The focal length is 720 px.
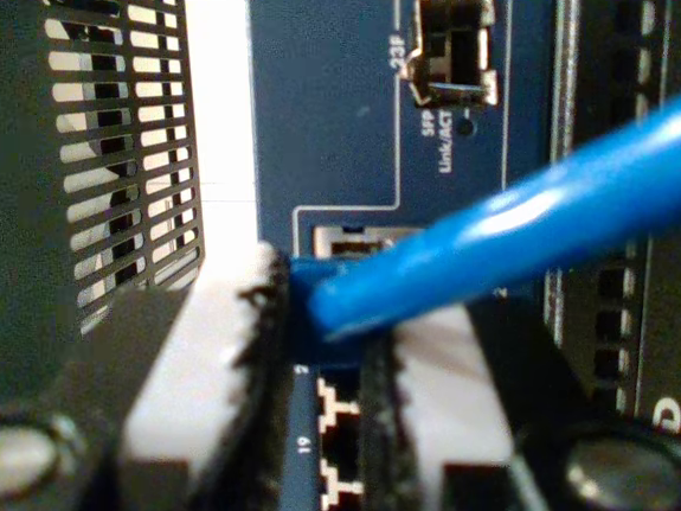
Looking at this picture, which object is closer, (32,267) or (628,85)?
(628,85)

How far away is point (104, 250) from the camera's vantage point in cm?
38.9

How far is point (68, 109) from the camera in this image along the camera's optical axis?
351 millimetres

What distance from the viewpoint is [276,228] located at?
0.382 ft

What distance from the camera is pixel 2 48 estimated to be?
30.3 cm

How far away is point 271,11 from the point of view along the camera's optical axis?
0.108m

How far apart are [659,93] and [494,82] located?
22 mm

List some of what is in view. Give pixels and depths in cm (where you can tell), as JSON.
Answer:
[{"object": "cable", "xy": [518, 237]}, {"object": "blue network switch", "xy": [340, 123], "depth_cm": 11.0}]

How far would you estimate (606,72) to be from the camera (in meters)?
0.095

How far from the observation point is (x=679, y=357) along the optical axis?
102 millimetres

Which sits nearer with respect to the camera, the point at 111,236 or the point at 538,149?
the point at 538,149

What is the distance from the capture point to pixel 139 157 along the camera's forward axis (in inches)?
16.87

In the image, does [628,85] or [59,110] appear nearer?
[628,85]

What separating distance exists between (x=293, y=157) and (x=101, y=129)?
29.8 centimetres

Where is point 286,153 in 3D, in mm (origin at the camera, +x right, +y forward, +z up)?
(-8, 113, 16)

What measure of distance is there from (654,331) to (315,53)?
0.063 metres

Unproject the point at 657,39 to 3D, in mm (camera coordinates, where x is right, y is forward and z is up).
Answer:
(41, 93, 28)
